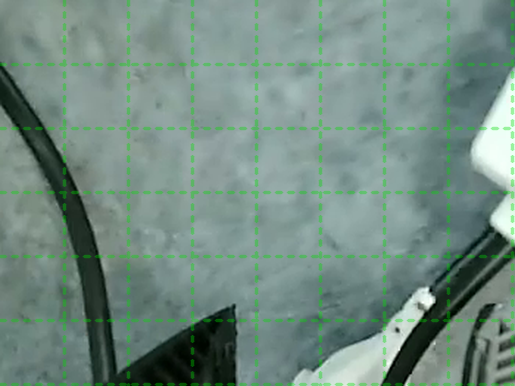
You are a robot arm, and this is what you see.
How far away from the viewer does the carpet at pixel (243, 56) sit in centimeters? I'd say 13.6 centimeters.
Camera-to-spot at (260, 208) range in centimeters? The depth is 14.4 centimeters.
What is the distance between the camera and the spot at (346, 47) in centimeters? 13.2 centimeters or so.
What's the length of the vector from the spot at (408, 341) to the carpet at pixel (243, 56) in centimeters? Looks like 6.6 centimeters.
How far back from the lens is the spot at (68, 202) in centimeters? 15.0 centimeters from the camera.
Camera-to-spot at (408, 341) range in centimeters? I'd say 13.2 centimeters.
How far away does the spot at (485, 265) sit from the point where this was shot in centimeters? The spot at (485, 265) sits about 12.6 centimeters away.
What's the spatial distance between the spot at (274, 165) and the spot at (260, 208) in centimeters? The distance is about 1.0 centimeters.
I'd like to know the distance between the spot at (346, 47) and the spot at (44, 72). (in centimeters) roughly 6.4 centimeters
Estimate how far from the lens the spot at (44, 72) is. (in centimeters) 14.5 centimeters, roughly.
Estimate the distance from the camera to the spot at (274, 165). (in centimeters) That's 14.1 centimeters.
